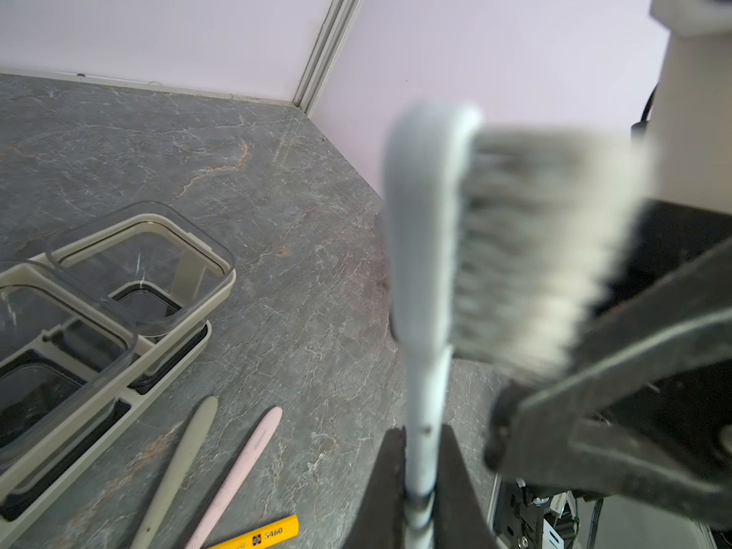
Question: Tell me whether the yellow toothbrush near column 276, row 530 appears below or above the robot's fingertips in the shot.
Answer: Below.

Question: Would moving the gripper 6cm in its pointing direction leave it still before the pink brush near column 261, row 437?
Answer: Yes.

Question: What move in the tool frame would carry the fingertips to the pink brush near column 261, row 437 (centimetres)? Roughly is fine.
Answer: Left 13cm, down 15cm, forward 11cm.

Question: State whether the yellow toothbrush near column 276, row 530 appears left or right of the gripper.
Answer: Left.

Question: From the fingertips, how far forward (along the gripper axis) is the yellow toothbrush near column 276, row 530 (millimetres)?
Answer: 65mm.

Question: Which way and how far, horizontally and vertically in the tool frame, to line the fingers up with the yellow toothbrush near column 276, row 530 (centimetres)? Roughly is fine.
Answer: Left 10cm, down 19cm.

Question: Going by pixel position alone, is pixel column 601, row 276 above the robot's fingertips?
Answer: Yes.

